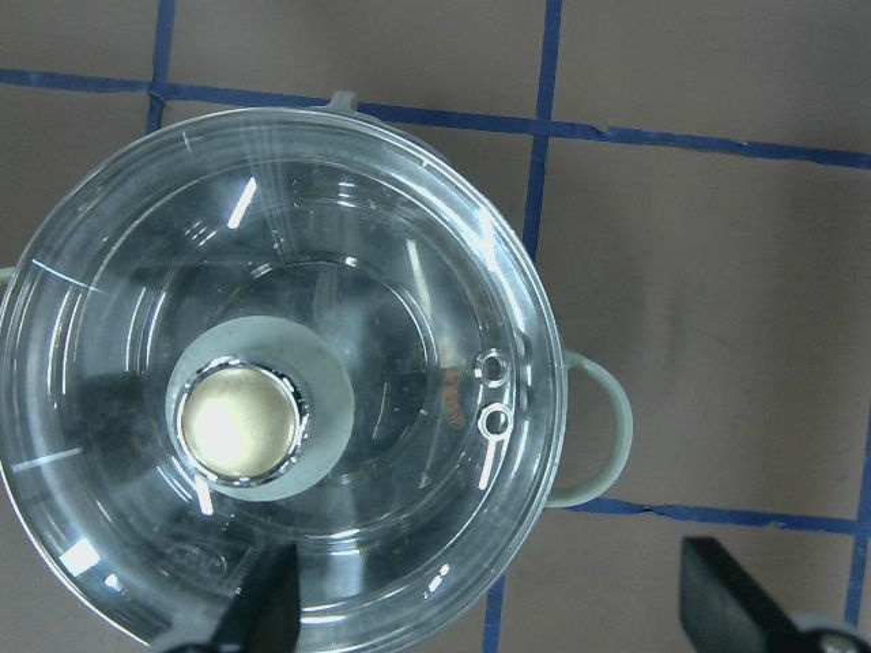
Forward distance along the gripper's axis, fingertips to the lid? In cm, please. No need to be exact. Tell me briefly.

8 cm from the fingertips.

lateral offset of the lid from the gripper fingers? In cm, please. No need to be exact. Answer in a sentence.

My estimate is 7 cm left.

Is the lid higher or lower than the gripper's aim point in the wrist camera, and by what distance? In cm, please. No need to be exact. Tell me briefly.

Just 5 cm up.

